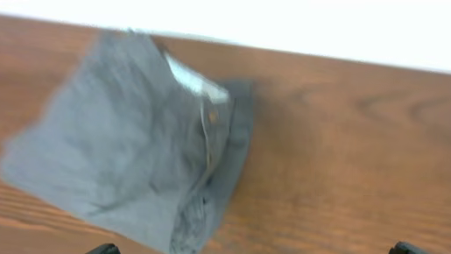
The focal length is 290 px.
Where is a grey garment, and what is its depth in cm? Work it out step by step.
Pixel: (131, 152)
Opposite edges: (52, 99), (236, 182)
Size in the image = √((236 − 52)² + (182 − 99)²) = 202 px
Real size ≈ 24.9 cm
Depth = focal length × real size / size in the image = 290 × 24.9 / 202 = 35.7 cm
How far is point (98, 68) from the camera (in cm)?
37.2
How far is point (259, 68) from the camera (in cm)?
49.1
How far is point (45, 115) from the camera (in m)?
0.342
